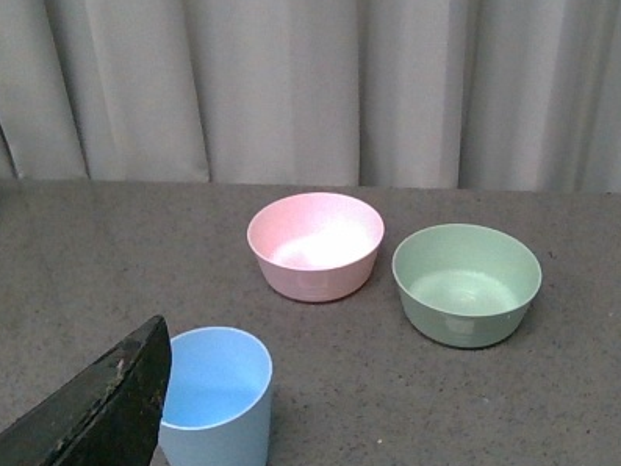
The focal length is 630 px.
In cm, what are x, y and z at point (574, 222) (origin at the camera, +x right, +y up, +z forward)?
(27.3, 1.0, 62.4)

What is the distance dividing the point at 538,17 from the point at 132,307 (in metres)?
0.47

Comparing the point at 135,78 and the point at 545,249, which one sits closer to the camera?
the point at 545,249

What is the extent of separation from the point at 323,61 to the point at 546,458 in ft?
1.37

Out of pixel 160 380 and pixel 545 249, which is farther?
pixel 545 249

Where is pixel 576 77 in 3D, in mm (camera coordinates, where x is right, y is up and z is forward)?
(283, 165, 632)

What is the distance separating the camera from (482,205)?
0.66m

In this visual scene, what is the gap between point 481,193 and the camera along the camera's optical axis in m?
0.68

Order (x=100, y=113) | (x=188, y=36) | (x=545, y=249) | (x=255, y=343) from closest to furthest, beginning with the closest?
(x=255, y=343), (x=545, y=249), (x=188, y=36), (x=100, y=113)

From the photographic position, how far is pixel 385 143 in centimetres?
69.8

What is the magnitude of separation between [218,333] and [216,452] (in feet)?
0.24

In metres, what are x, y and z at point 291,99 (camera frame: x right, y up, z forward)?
(-0.019, 0.142, 0.655)

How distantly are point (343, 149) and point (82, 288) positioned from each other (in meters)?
0.30

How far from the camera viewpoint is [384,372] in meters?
0.47

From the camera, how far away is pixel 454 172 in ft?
2.28

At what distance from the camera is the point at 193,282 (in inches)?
22.51

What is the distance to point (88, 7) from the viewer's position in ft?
1.97

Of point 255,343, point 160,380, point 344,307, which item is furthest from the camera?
point 344,307

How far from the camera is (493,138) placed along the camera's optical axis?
0.69m

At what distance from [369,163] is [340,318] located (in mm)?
254

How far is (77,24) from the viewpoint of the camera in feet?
2.10

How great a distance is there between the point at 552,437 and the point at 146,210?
45.7 centimetres
